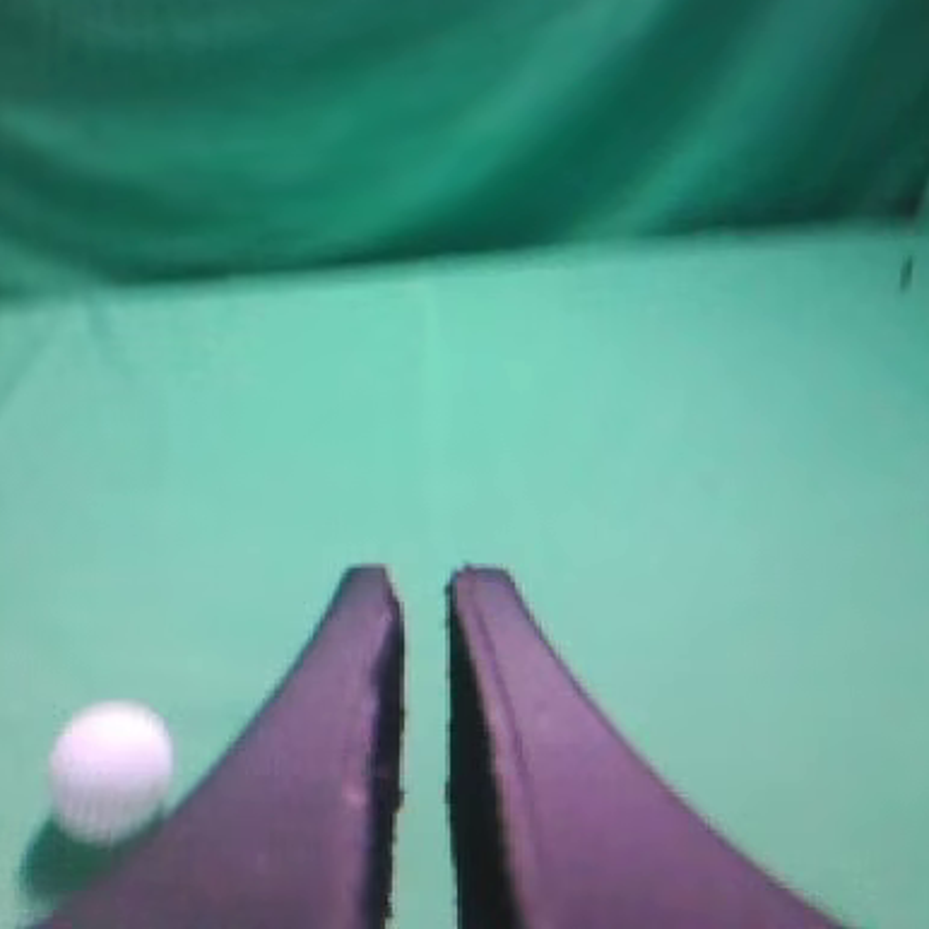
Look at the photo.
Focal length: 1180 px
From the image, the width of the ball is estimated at 3.8 centimetres.
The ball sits 37.4 centimetres from the camera.
